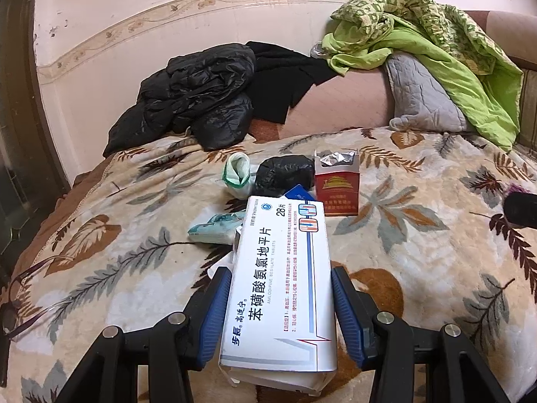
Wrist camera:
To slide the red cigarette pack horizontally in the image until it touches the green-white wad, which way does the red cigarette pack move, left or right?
Left

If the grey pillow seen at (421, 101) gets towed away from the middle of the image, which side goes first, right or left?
Right

